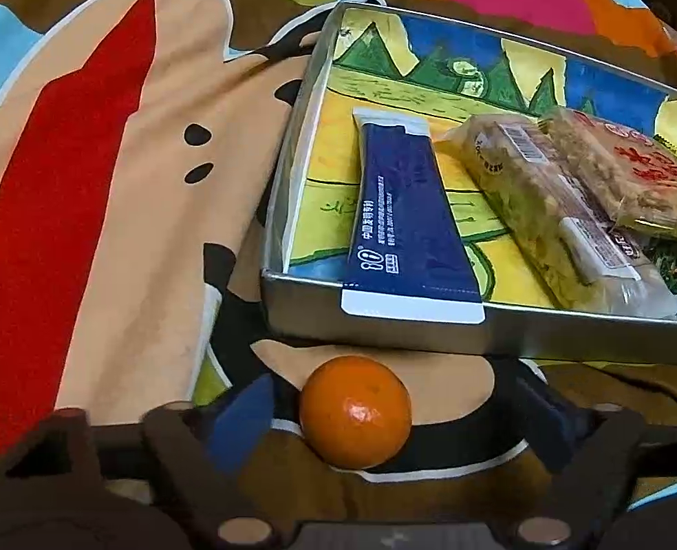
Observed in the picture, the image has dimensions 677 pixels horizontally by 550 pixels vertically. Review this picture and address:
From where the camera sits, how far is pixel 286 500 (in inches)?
4.90

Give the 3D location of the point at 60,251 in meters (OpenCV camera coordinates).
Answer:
(-0.099, -0.008, 0.163)

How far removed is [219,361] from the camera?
161 mm

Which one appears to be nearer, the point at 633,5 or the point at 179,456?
the point at 179,456

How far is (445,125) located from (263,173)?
0.131 metres

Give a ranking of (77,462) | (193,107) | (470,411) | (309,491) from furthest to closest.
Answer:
(193,107)
(470,411)
(309,491)
(77,462)

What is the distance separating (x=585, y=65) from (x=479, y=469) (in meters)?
0.314

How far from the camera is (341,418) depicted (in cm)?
13.3

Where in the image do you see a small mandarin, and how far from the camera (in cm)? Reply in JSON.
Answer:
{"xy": [355, 411], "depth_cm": 13.3}

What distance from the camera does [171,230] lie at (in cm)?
17.7

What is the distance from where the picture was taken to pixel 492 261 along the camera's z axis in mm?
215

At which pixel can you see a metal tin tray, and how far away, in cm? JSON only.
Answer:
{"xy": [529, 332], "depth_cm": 16.7}

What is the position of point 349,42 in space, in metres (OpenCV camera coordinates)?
(0.004, -0.155, 0.317)

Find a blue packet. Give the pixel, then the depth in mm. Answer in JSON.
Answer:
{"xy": [409, 228], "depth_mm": 179}

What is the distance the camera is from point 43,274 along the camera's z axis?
153 mm

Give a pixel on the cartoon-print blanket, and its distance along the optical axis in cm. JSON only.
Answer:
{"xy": [47, 195], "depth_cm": 17.4}

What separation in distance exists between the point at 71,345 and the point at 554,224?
18.3 cm

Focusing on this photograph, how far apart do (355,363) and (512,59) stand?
10.98 inches

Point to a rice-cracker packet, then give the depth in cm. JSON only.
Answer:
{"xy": [640, 181], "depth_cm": 18.6}

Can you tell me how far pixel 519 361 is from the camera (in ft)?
0.581

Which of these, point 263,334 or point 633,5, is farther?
point 633,5

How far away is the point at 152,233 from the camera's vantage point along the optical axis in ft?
0.577
